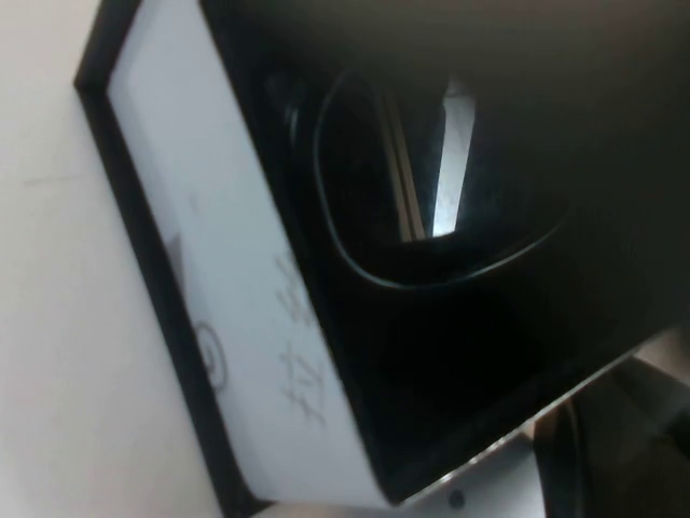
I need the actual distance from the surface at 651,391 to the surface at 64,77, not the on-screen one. 10.1 centimetres.
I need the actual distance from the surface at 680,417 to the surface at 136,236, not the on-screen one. 8.1 centimetres.
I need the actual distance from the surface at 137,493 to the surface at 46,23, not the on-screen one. 7.3 centimetres.
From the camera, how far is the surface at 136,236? 9.9 centimetres.
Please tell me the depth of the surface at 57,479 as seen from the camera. 8.7 centimetres.
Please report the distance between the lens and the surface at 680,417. 8.6 centimetres.
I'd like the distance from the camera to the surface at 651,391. 9.7 centimetres.
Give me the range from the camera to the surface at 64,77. 10.2 centimetres.
